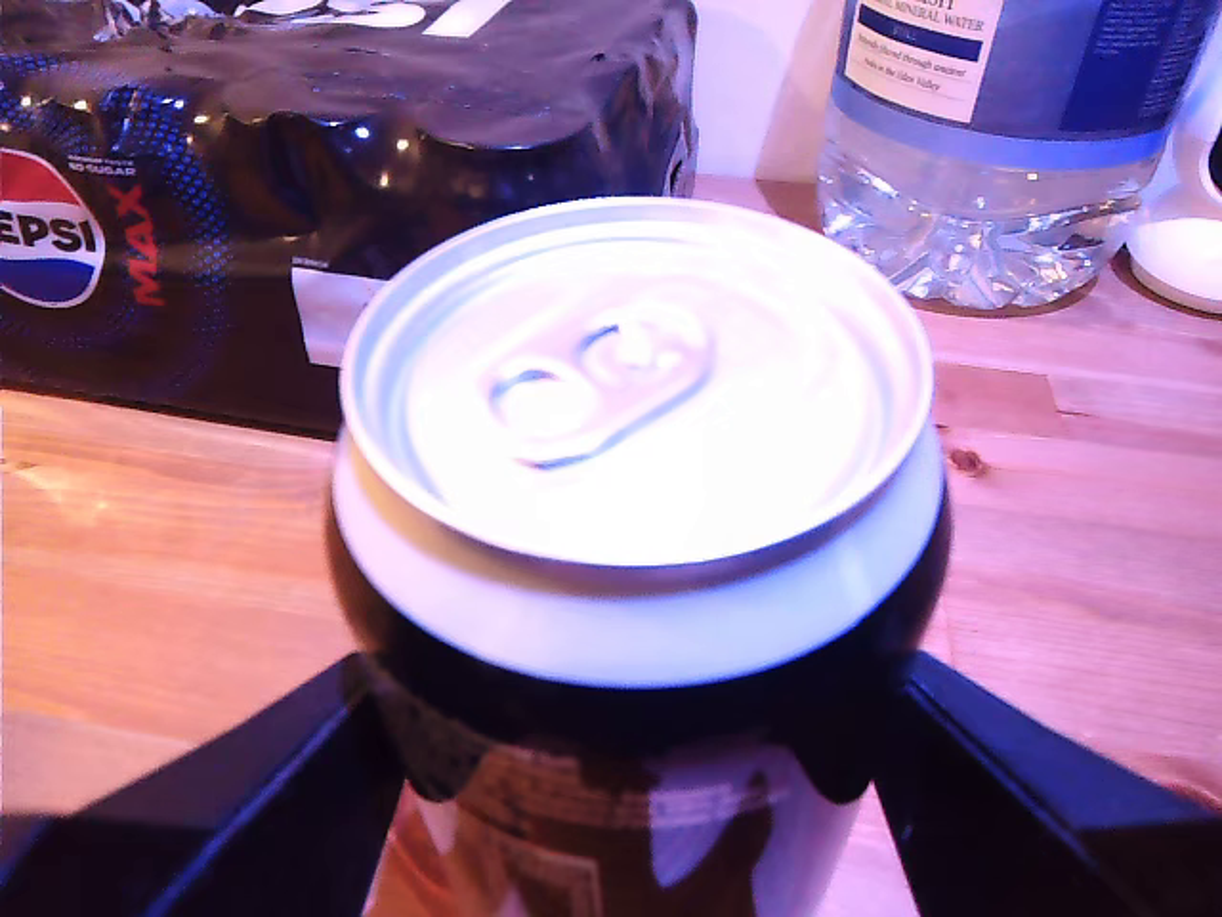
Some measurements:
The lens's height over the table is 8.3 inches.
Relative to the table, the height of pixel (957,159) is 2.9 inches.
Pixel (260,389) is 0.8 inches above the table.
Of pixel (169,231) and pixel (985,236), pixel (985,236) is lower.
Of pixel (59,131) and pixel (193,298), pixel (193,298) is lower.
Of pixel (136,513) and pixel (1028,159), pixel (136,513) is lower.
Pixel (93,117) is 4.4 inches above the table.
